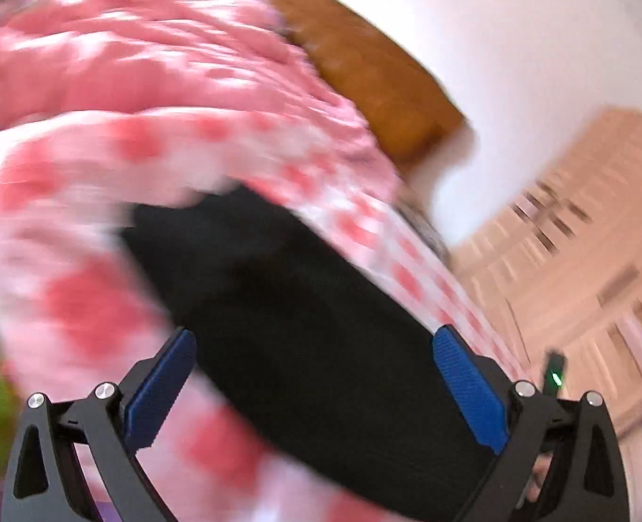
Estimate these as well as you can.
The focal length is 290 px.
I want to know how far the point at 185,191 is from the camera. Roughly is fine. Answer: around 216 millimeters
Who is nearer to the camera, the point at 497,105 or the point at 80,334? Answer: the point at 80,334
what is distance of the point at 535,276 to the camera
Roughly is fine. Answer: around 1060 millimeters
How far off is the point at 373,22 from whoever took this picture? Roughly is fine. Answer: around 1346 millimeters
Find the depth of the point at 470,276. Roughly is fine. Answer: around 1516 millimeters
How far back from the lens is the point at 493,43? Roughly is fine. Answer: around 1186 millimeters
